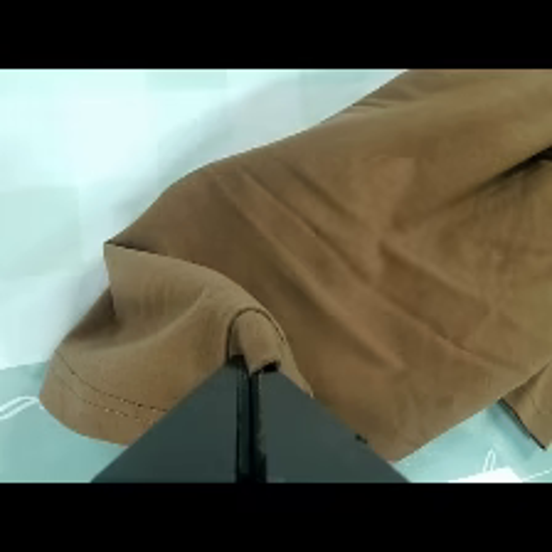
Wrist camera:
Question: Between pixel (168, 240) and pixel (75, 121), how far is it? Use centimeters. Number only.
Answer: 6.7

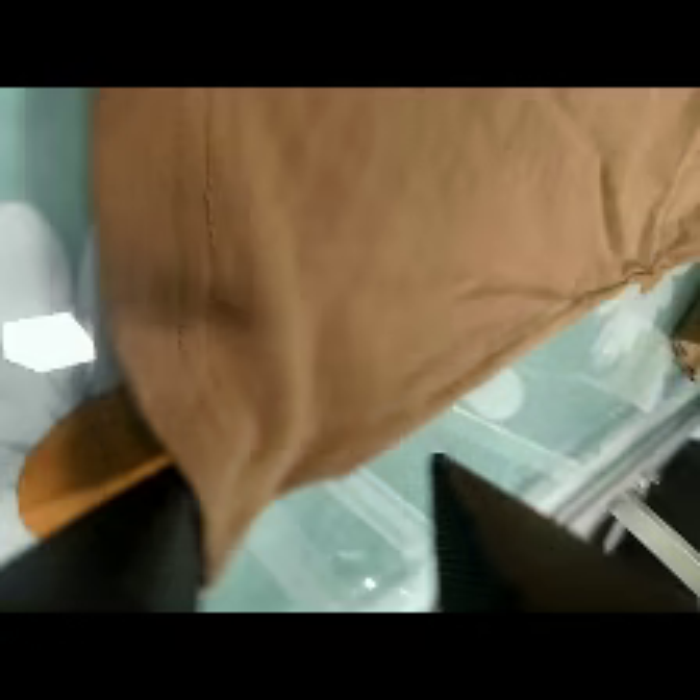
Question: Between pixel (67, 182) and pixel (542, 420), how far is it? Use centimeters. Number only.
Answer: 26.9

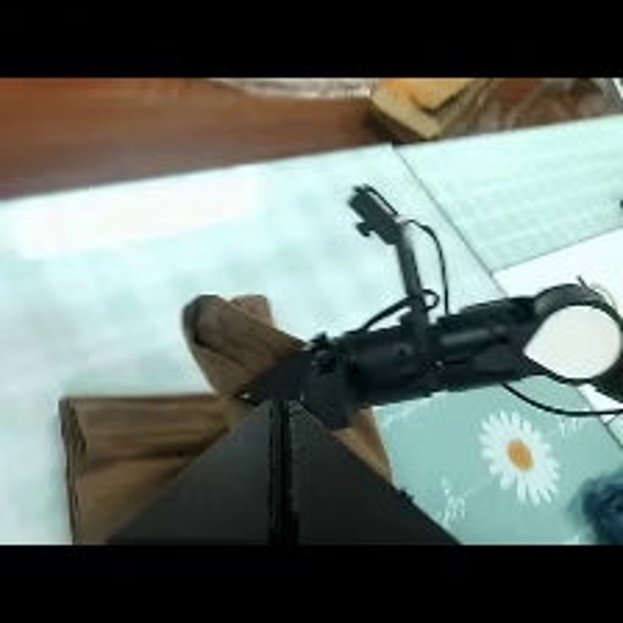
Question: Between pixel (518, 190) and pixel (126, 360), how far is it? Use centimeters. Number only.
Answer: 80.1

